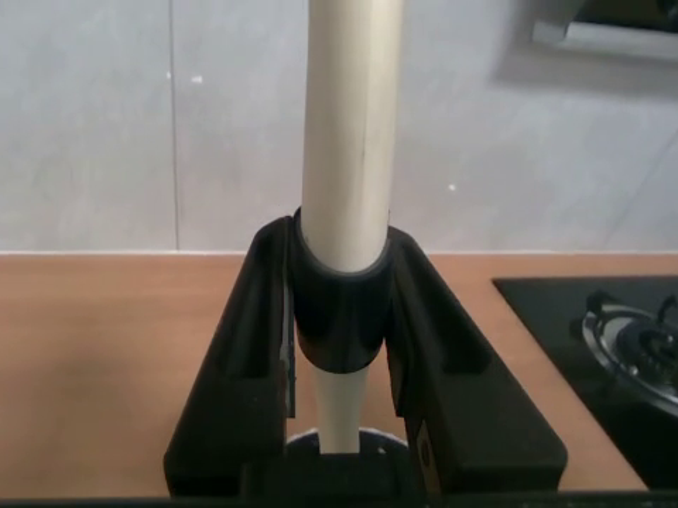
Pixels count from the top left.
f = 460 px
[request] Looking at this photo, would you say the point at (x=667, y=93) is nearer to the camera than the point at (x=585, y=438)? Write 1 for yes and 0 for no.
[reply] 0
[request] What distance separates the point at (x=206, y=116) from the point at (x=146, y=250)? A rough figure will do.
[reply] 23 cm.
[request] is the point at (x=206, y=116) behind the point at (x=60, y=340) depth-wise
Write 1 for yes and 0 for no.
[reply] 1
[request] Estimate the distance between the camera and the point at (x=579, y=313). A rough figure will do.
[reply] 74 cm.
[request] So how far away from us is the point at (x=582, y=243) in this picture? A rough figure will do.
[reply] 91 cm.
[request] How far does the point at (x=579, y=313) sit from the point at (x=667, y=93)? A rough figure will do.
[reply] 35 cm.
[request] Measure the straight-line distance from the point at (x=582, y=243) to the point at (x=60, y=340). A rough figure will do.
[reply] 88 cm.
